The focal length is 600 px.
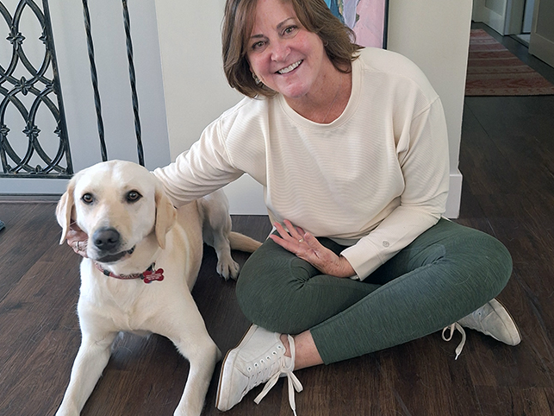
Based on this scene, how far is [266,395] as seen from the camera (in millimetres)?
1416

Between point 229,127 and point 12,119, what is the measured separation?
7.00 ft

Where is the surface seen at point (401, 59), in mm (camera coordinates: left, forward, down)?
(-309, 1483, -370)

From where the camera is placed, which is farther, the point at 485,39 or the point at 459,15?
the point at 485,39

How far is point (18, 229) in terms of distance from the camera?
2314 mm

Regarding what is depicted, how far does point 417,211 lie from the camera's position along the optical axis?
1543 mm

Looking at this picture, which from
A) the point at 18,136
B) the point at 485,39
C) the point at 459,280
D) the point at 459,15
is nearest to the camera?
the point at 459,280

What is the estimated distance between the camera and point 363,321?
1400 mm

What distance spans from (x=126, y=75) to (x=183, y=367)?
1913 millimetres

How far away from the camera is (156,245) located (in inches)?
55.9

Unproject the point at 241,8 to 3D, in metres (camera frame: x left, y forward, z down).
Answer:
(0.08, 1.32, -0.44)

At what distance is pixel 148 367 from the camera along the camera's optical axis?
1.53 meters

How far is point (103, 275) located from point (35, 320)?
0.46 m

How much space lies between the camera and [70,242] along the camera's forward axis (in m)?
1.37

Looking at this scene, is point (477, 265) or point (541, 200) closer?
point (477, 265)

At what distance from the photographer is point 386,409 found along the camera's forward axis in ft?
4.46

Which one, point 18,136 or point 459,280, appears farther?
point 18,136

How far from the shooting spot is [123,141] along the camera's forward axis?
3.22 meters

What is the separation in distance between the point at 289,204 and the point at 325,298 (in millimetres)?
271

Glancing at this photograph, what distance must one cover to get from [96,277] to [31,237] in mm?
955

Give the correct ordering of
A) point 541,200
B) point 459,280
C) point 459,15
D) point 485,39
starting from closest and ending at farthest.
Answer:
point 459,280
point 459,15
point 541,200
point 485,39

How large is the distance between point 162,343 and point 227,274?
378 mm

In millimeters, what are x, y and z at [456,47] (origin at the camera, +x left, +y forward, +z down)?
(-619, 2062, -553)
